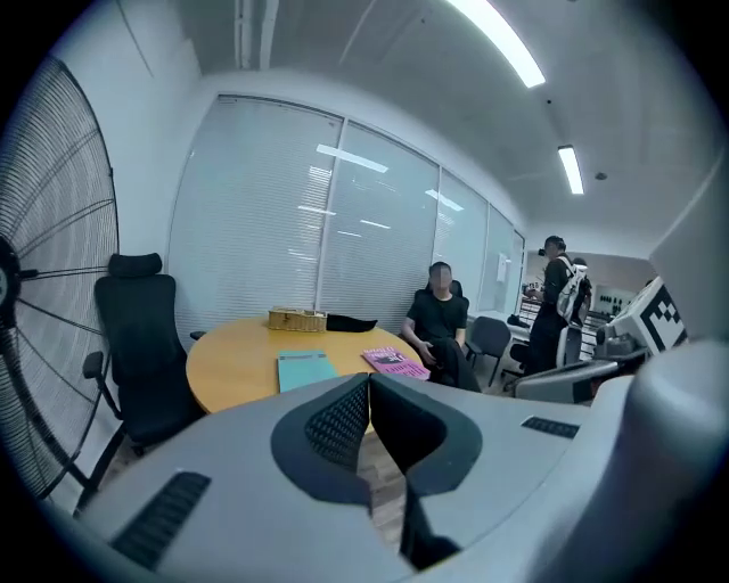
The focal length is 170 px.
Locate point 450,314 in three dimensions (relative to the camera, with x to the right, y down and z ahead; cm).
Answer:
(67.6, 19.7, 128.6)

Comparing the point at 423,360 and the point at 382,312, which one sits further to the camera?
the point at 382,312

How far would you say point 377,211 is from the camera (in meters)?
1.298

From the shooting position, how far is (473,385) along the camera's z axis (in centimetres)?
81.2

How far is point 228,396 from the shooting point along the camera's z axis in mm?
326

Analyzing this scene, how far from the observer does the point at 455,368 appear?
862 mm

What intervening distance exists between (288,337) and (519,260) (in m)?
4.219

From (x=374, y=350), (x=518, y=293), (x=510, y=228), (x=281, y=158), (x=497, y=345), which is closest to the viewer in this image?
(x=374, y=350)

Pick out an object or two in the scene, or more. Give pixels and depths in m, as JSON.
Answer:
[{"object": "teal book", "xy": [302, 370], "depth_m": 0.474}, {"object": "pink book", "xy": [395, 361], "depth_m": 0.618}]

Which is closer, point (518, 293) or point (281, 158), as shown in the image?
point (281, 158)

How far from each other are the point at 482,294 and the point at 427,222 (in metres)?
1.442

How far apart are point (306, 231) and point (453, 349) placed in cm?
118.3

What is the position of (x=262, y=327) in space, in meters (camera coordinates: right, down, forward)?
(-0.531, 0.191, 0.798)

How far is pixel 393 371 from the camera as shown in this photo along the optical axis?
1.786 ft

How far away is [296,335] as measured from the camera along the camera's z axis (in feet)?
2.579

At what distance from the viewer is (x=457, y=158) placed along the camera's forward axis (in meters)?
1.624

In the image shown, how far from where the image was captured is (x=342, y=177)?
1.133m

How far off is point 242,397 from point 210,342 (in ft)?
1.242
